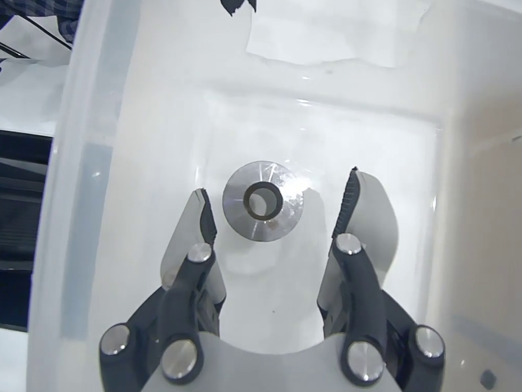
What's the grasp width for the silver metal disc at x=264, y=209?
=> 3.8 cm
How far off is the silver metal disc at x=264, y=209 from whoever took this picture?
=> 11.6 cm
